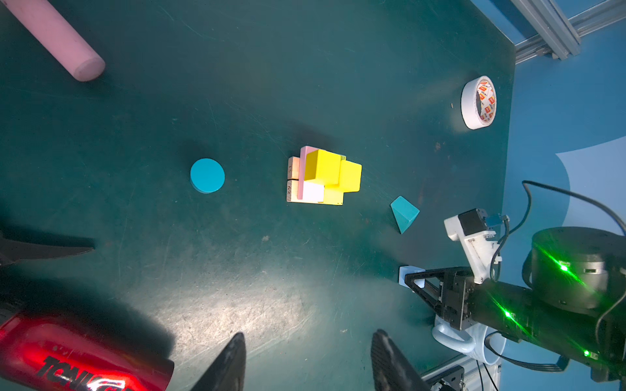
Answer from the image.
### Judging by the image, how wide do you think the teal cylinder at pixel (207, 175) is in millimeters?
about 30 millimeters

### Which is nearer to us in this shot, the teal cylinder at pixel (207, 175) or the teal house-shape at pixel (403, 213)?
the teal cylinder

